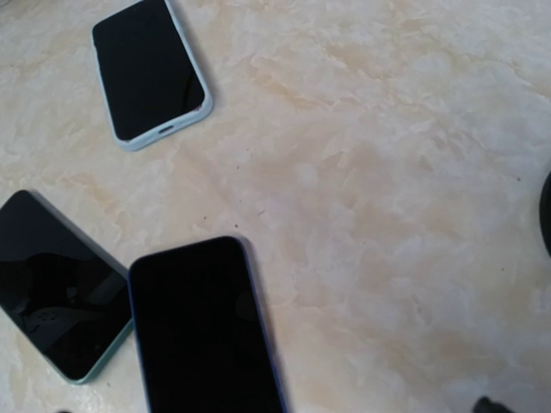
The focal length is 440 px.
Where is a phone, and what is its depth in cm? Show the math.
Pixel: (153, 85)
Opposite edges: (103, 91), (191, 52)
Apparent span = sqrt((191 - 103)^2 + (91 - 52)^2) = 96 px
Real span ≈ 7.4 cm
Distance = focal length * real span / apparent span = 440 * 7.4 / 96 = 33.9 cm
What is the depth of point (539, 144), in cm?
25.3
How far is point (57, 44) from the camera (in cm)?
37.5
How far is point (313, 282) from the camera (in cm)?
24.3
